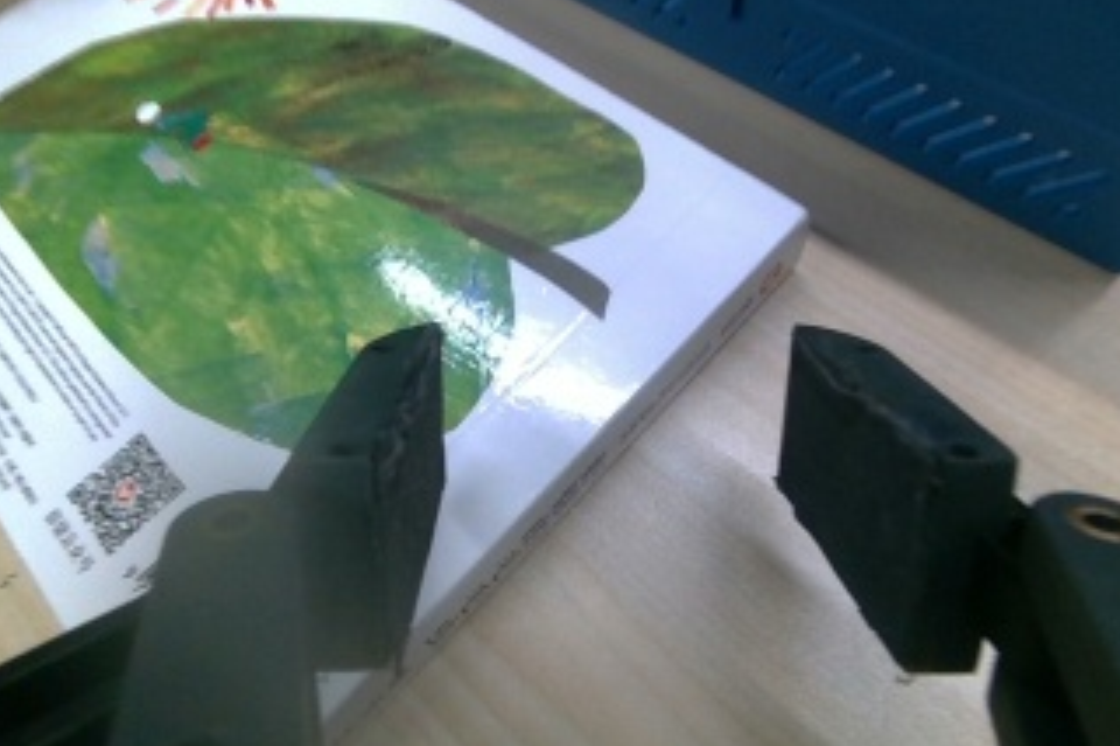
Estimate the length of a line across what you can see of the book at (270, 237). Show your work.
Physical size ≈ 13.4 cm
Endpoints: (2, 524), (478, 16)
Apparent size = √((478 − 2)² + (524 − 16)²) = 696 px
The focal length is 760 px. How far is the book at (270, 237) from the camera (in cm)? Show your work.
Depth = focal length × physical size ÷ apparent size = 760 × 13.4 ÷ 696 = 14.6 cm
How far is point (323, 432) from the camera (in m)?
0.073
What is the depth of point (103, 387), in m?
0.136
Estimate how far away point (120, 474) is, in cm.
12.9
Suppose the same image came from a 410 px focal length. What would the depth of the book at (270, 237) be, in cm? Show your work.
Depth = focal length × physical size ÷ apparent size = 410 × 13.4 ÷ 696 = 7.9 cm
